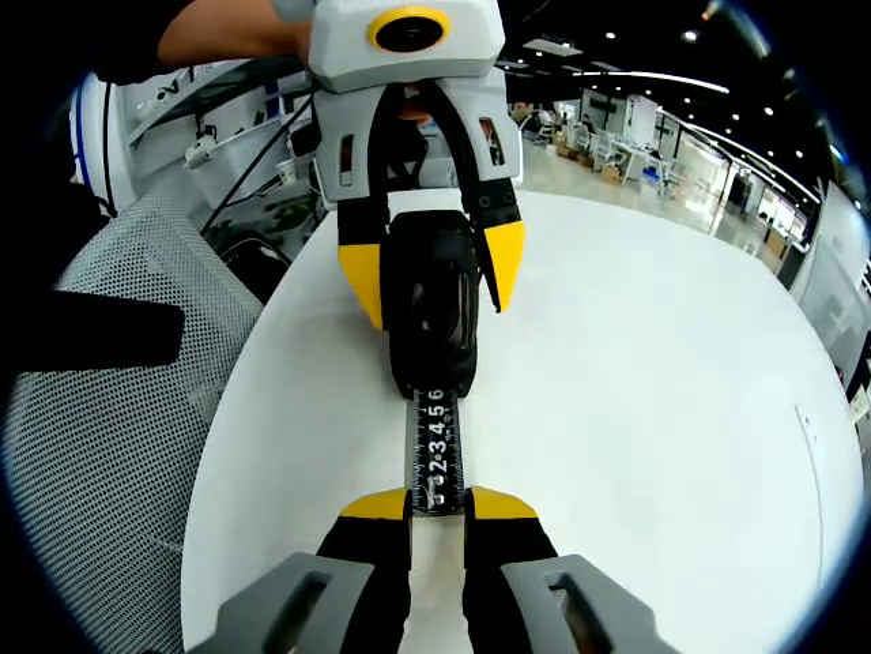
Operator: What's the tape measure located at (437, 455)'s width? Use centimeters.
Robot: 2.3
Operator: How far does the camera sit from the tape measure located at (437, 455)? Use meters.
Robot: 0.129
